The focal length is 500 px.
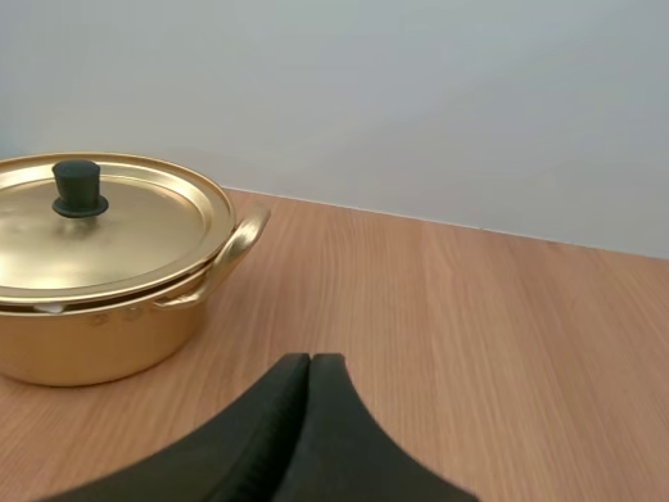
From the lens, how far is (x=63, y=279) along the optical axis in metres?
0.240

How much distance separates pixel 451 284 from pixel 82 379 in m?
0.268

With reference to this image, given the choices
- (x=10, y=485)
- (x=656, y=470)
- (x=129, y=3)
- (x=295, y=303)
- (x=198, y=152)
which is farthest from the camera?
(x=198, y=152)

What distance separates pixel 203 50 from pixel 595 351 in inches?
15.68

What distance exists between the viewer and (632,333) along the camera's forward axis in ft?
1.244

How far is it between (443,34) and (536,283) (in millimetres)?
225

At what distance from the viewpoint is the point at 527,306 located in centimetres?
39.3

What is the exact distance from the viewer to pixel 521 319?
37.7 centimetres

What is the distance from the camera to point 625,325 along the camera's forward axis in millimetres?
387

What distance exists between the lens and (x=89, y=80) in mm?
459

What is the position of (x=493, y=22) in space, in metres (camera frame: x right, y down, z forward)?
(0.130, -0.187, 0.397)

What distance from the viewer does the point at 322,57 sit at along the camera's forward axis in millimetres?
426

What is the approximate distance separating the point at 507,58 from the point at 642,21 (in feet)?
0.357

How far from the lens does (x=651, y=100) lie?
1.364 ft

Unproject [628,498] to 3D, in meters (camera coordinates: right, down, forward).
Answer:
(0.156, 0.132, 0.254)

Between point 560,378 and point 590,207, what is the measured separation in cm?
22.1

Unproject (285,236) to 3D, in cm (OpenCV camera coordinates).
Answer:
(-4.2, -1.2, 43.7)

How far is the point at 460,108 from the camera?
437 millimetres

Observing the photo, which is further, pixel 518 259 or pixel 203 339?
pixel 518 259

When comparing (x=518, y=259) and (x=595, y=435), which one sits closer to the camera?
(x=595, y=435)

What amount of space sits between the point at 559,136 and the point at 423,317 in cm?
22.2

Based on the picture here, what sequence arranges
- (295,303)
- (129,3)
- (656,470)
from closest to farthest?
(656,470)
(295,303)
(129,3)

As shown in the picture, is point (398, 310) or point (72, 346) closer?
point (72, 346)
